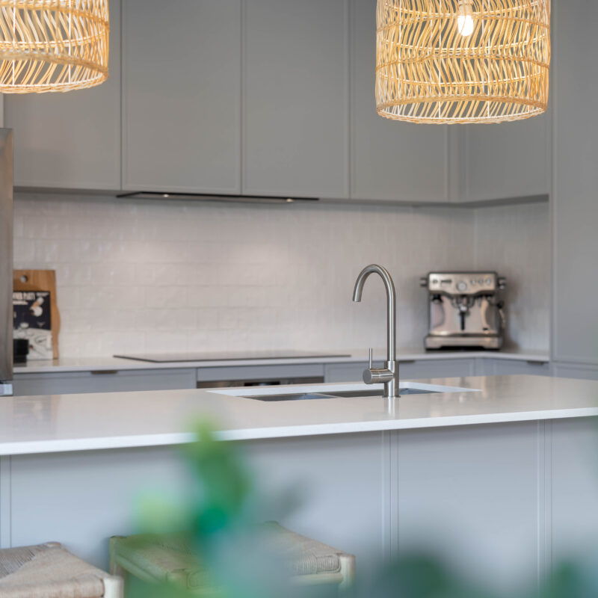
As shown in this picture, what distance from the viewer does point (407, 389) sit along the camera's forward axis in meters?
3.10

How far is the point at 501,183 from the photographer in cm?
476

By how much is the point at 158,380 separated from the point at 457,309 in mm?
1804

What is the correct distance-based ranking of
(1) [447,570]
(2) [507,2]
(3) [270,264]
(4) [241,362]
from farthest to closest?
1. (3) [270,264]
2. (4) [241,362]
3. (2) [507,2]
4. (1) [447,570]

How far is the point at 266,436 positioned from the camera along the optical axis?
1.95 m

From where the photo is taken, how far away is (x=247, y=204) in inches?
190

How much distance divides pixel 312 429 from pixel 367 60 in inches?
125

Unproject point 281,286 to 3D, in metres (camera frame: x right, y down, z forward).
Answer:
(-0.10, -0.07, 4.95)

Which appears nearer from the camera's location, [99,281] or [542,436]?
[542,436]

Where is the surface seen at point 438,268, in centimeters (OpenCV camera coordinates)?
(86, -19, 538)

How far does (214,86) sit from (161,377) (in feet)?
4.85

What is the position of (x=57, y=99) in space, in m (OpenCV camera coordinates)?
(-1.11, -0.92, 4.04)

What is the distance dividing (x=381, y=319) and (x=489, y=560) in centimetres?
487

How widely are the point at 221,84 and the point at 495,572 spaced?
14.0 ft

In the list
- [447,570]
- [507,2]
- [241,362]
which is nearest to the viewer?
[447,570]

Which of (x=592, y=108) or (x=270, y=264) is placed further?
(x=270, y=264)

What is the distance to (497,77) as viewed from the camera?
2.41 m

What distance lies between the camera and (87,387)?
3930 millimetres

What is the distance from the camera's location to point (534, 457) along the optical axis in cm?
257

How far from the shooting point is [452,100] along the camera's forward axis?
2.40 metres

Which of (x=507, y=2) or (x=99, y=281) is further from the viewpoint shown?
(x=99, y=281)

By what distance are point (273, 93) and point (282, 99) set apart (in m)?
0.06

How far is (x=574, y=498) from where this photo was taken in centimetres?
260
